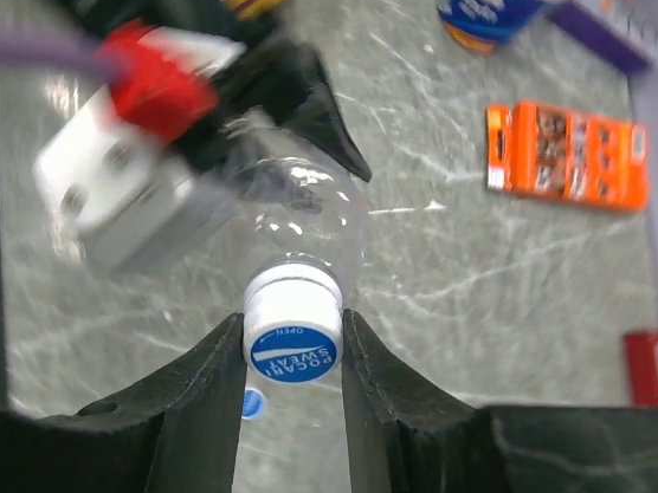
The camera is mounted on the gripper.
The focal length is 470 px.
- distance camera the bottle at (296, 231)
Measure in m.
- Roughly 0.156 metres from the viewpoint.
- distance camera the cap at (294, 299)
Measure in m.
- Roughly 0.131 metres from the viewpoint.
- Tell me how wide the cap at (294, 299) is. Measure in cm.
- Around 2.7 centimetres across.
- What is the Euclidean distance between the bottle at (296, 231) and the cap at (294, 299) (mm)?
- Estimated: 33 millimetres.
